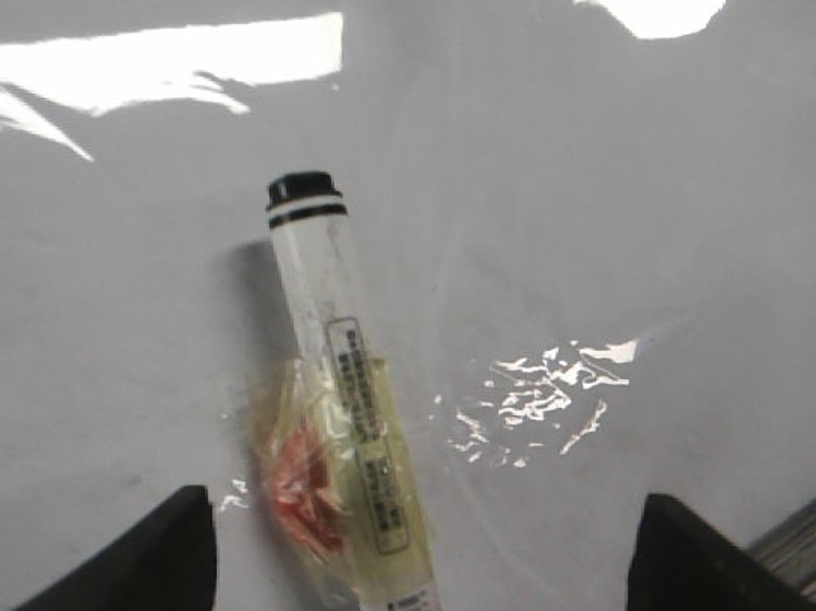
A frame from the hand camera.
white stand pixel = not in view
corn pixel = not in frame
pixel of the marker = (351, 453)
